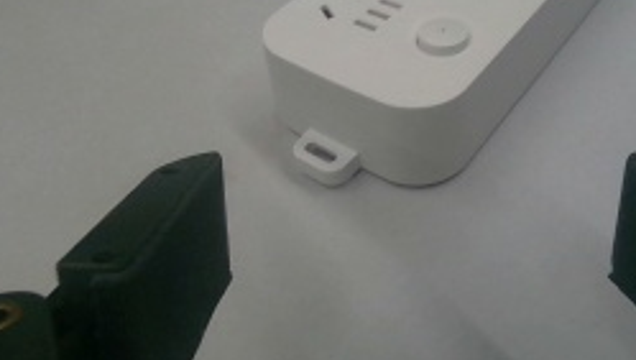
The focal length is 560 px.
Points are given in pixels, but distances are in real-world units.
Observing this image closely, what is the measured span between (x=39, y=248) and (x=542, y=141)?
0.149 m

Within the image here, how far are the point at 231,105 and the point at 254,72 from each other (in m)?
0.018

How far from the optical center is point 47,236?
0.164 meters

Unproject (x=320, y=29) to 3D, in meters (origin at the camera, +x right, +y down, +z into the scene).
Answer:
(0.001, -0.044, 0.160)

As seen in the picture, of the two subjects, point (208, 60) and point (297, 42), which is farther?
point (208, 60)

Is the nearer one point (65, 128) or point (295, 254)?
point (295, 254)

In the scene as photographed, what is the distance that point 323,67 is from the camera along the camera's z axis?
14.9 cm

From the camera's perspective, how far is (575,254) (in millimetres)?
139

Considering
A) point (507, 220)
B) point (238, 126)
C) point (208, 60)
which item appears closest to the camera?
point (507, 220)

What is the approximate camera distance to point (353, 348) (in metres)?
0.132

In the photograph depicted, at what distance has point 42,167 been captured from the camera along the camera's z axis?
183 mm

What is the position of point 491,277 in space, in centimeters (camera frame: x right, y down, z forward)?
(4.4, 2.4, 13.8)

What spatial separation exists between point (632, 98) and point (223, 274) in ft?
0.472

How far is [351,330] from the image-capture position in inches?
5.31

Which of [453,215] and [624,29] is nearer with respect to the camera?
[453,215]

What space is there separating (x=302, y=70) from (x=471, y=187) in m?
0.058

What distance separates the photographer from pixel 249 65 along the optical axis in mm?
204

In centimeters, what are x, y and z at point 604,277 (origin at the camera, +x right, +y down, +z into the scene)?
(7.1, 2.4, 13.4)

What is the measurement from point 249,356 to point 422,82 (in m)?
0.079

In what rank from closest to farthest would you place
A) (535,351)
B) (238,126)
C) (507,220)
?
1. (535,351)
2. (507,220)
3. (238,126)

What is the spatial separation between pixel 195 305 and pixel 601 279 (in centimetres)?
10.1

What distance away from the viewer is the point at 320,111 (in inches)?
6.18

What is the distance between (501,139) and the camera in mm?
166
